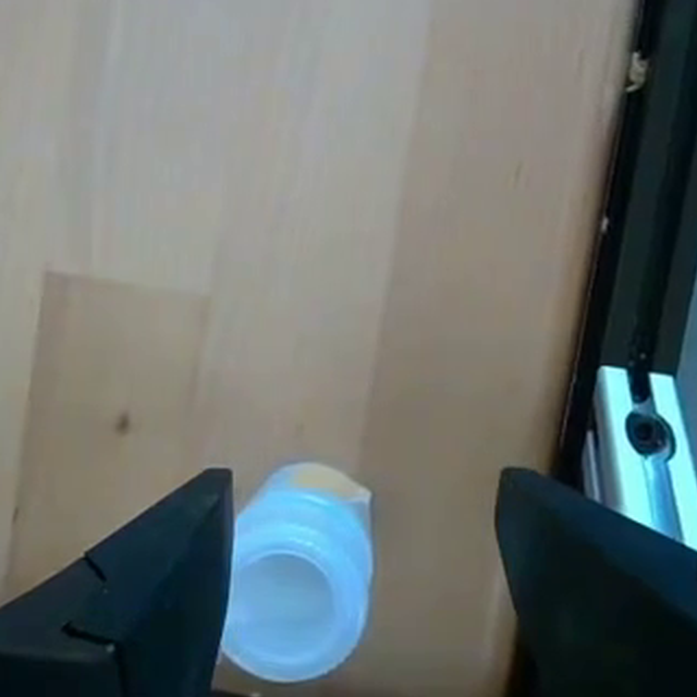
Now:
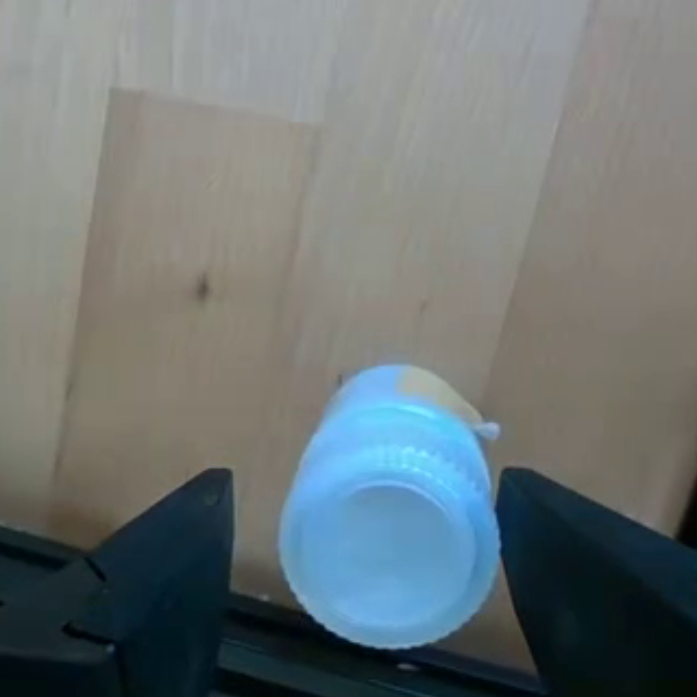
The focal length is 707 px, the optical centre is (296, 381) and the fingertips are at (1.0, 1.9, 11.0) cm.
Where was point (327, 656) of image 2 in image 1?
out of view
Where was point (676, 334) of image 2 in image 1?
[498, 435]
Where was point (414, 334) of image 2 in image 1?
[295, 449]
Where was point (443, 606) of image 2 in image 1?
[322, 650]
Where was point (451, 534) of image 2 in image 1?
[333, 596]
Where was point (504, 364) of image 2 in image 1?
[367, 469]
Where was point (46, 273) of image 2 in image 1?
out of view
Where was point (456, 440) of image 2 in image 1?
[341, 522]
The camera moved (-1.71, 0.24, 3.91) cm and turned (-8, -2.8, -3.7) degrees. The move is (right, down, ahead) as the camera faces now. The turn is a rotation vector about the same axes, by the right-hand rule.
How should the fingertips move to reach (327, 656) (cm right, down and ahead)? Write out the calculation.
Match in image 1: out of view, so can't triangulate
Depth by eye ≈ 15.6 cm
Right of the camera = (x - centre x) · depth / focal length = (327 - 296) · 15.6 / 707 = 0.7 cm
Down from the camera = (y - centre y) · depth / focal length = (656 - 381) · 15.6 / 707 = 6.1 cm
From the fingertips = (right, down, depth) - fingertips = (0.7, 6.1, 15.6) - (1.0, 1.9, 11.0) = (-0.3, 4.2, 4.6) cm
Between the fingers? no
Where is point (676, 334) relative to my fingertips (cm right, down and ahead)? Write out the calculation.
Match in image 1: (498, 435)
Lens distortion: small
Corrected for the turn = (498, 435) rotated by (8, 2.8, 3.7) degrees = (535, 350)
Disparity in x = 535 - 676 = -141 px
Pixels from centre = 535 - 296 = 239 px
Depth = (focal length · move right - pixels from centre · move ahead) / disparity = (707 · (-1.71) - 239 · 3.91) / (-141) = (-1208.97 - 934.49) / (-141) = -2143.46 / (-141) = 15.2 cm
Right of the camera = (x - centre x) · depth / focal length = (676 - 296) · 15.2 / 707 = 8.2 cm
Down from the camera = (y - centre y) · depth / focal length = (334 - 381) · 15.2 / 707 = -1.0 cm
From the fingertips = (right, down, depth) - fingertips = (8.2, -1.0, 15.2) - (1.0, 1.9, 11.0) = (7.2, -2.9, 4.2) cm
Between the fingers? no
